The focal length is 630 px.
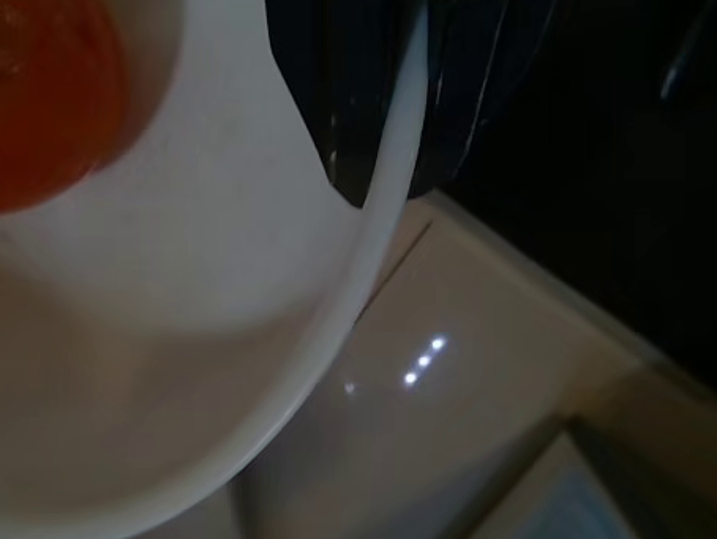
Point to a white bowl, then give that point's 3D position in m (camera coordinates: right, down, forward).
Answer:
(141, 351), at (-0.049, 0.018, 0.138)

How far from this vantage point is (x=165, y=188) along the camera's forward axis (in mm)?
142

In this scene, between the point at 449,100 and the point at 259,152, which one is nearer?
the point at 449,100

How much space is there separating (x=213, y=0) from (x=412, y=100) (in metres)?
0.079

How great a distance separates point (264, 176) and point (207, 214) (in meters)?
0.018

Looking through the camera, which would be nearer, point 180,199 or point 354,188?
point 354,188

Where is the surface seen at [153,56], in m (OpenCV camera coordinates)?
(-0.046, -0.048, 0.139)

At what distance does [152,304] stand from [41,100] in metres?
0.049

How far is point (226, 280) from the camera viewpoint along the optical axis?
0.132m

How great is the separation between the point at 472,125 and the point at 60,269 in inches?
4.58

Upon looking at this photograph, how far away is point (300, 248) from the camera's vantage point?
0.390 feet

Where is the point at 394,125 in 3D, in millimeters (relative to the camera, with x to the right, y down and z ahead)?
(4, -17, 75)

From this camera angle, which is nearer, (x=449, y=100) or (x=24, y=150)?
(x=449, y=100)

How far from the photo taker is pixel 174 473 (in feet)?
0.311

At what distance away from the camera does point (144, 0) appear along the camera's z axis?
0.452 ft

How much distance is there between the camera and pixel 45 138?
0.121m

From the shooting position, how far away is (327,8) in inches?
2.57

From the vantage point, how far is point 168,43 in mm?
138
